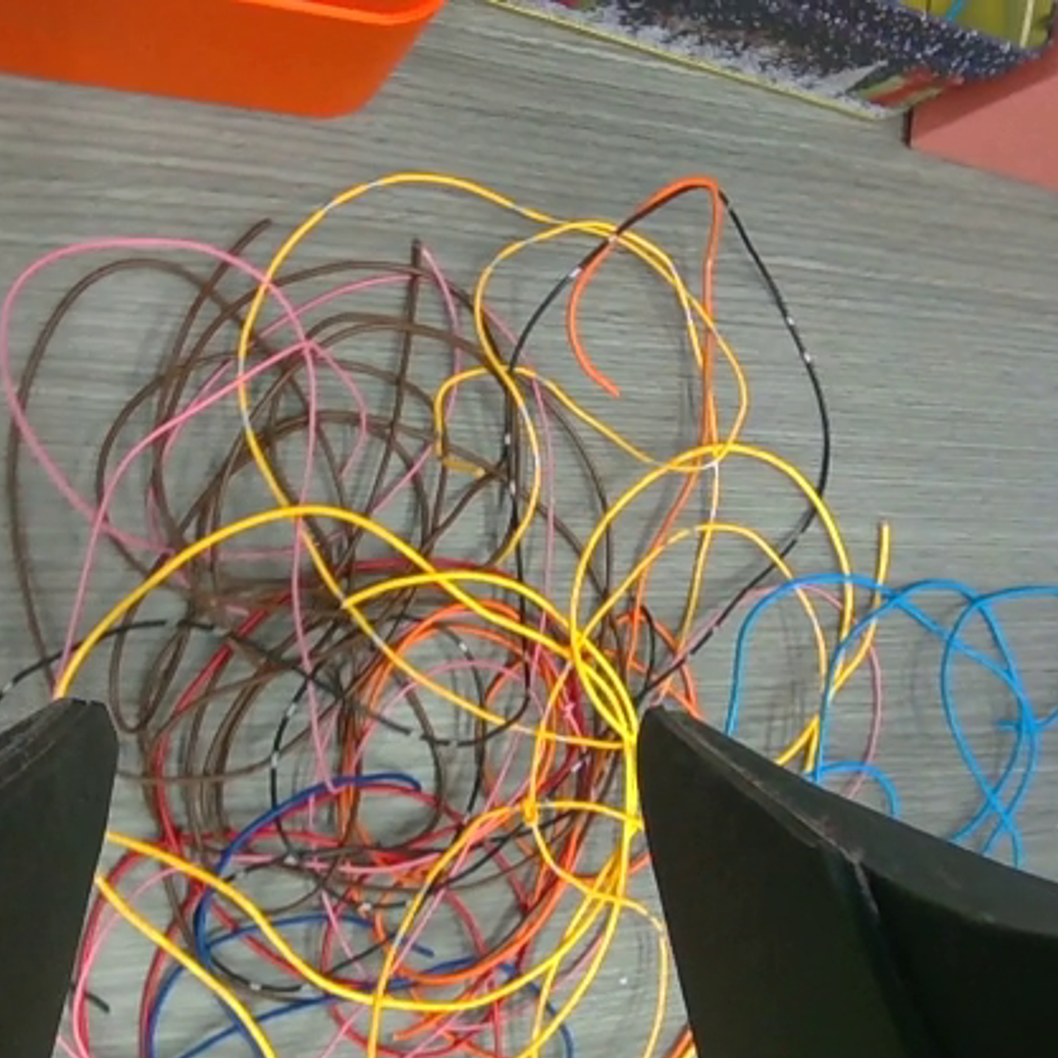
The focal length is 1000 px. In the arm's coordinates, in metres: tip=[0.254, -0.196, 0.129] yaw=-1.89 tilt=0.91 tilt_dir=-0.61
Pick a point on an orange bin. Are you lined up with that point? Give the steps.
Orange bin: at (300, 57)
Going straight down, the gripper lands at: (241, 682)
Error right in the image ≈ 0.010 m
Error up in the image ≈ 0.141 m
Image right, in the arm's axes = (cos(yaw), sin(yaw)) = (cos(-1.89), sin(-1.89)) = (-0.314, -0.949)
Image up, in the arm's axes = (-sin(yaw), cos(yaw)) = (0.949, -0.314)
Move = error right × image right + error up × image up = 0.010 × (-0.314, -0.949) + 0.141 × (0.949, -0.314) = (0.131, -0.054) m
Target = tip + move = (0.254, -0.196) + (0.131, -0.054) = (0.385, -0.250) m
Distance to move = √(0.131² + (-0.054)²) = 0.142 m
Lined up (within 0.02 m)? 0.142 ≥ 0.02, so no
